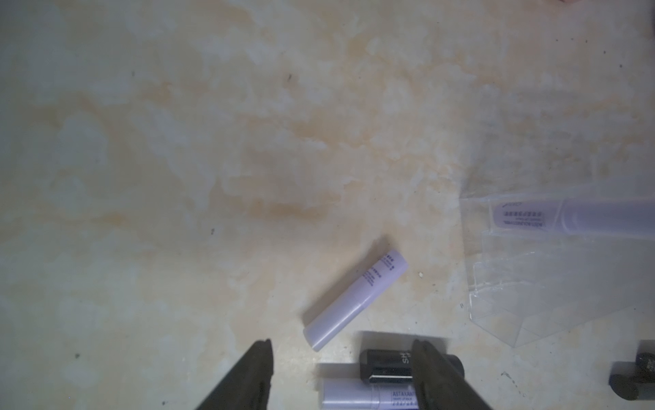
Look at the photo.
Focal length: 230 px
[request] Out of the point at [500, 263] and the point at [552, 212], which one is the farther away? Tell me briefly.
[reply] The point at [500, 263].
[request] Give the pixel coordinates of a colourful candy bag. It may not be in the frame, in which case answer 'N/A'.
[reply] N/A
